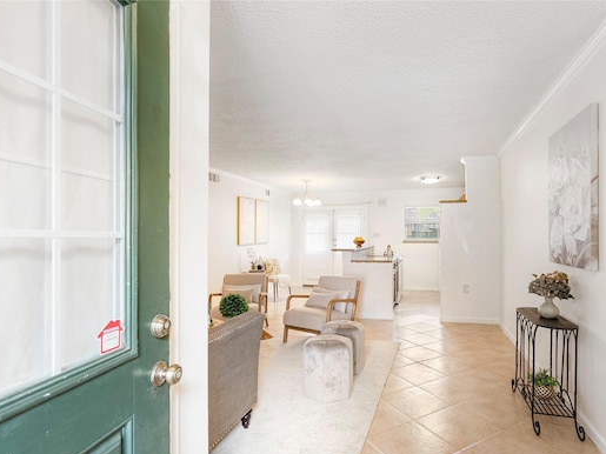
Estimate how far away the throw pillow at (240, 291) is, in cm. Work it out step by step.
Endpoints: (222, 291), (253, 296)
Actual size ≈ 41.3 cm
Size in the image = sqrt((253 - 222)^2 + (296 - 291)^2) = 31 px
Focal length ≈ 340 px
Depth = focal length * actual size / size in the image = 340 * 41.3 / 31 = 453.0 cm
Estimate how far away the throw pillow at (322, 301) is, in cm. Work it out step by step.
Endpoints: (304, 305), (335, 293)
Actual size ≈ 40.9 cm
Size in the image = sqrt((335 - 304)^2 + (305 - 293)^2) = 33 px
Depth = focal length * actual size / size in the image = 340 * 40.9 / 33 = 421.4 cm
